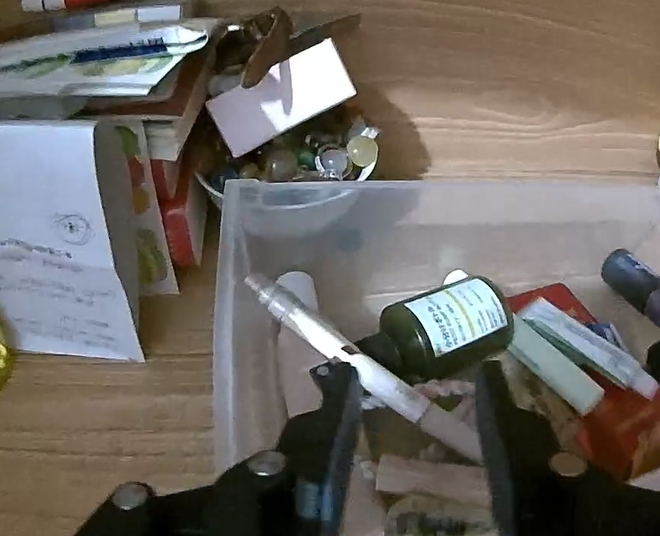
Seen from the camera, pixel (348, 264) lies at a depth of 0.246 meters.
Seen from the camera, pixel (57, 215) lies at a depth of 0.162 meters.
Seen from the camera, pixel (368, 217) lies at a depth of 0.223 meters.
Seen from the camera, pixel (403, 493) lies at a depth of 0.158 meters.
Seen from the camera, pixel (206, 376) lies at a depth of 0.225 meters.
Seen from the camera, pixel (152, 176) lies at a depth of 0.209 meters.
